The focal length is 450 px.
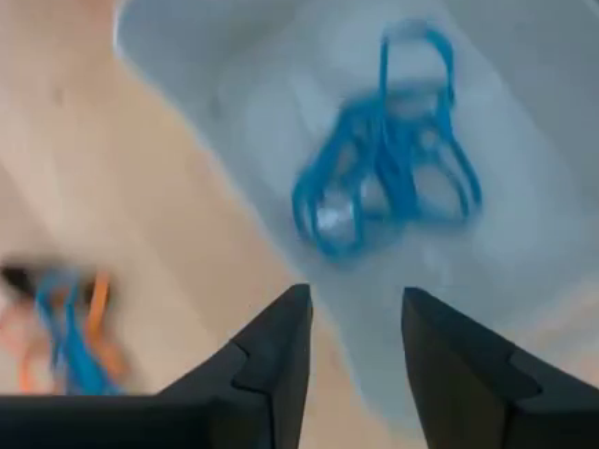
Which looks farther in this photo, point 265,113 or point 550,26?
point 265,113

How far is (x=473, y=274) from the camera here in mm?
216

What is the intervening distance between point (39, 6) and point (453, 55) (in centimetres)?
23.8

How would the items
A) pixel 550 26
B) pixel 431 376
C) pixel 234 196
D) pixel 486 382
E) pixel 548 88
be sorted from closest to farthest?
pixel 486 382, pixel 431 376, pixel 550 26, pixel 548 88, pixel 234 196

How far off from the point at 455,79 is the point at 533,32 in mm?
50

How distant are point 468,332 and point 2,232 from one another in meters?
0.28

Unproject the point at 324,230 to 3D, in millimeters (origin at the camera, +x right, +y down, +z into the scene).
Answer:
(13, 3, 231)

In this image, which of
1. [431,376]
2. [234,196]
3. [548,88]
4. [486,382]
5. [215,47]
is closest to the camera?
[486,382]

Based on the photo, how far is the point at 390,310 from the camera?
8.87 inches

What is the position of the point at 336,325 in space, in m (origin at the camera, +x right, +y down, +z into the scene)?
(0.020, 0.053, 0.232)

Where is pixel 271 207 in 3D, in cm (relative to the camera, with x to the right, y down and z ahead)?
(-1.4, -0.9, 23.8)

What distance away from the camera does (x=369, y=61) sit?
0.23m

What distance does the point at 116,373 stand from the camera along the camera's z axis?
0.25 meters

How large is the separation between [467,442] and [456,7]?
8.04 inches

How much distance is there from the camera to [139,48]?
0.578 feet

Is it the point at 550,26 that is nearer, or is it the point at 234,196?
the point at 550,26

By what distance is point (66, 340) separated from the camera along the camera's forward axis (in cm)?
24.8

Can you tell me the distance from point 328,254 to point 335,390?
0.235 ft

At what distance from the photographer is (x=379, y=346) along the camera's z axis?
22.7 cm

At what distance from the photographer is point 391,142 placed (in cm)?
22.1

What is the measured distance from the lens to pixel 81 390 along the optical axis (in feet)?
0.82

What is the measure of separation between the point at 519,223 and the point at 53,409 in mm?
218

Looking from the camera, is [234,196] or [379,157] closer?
[379,157]
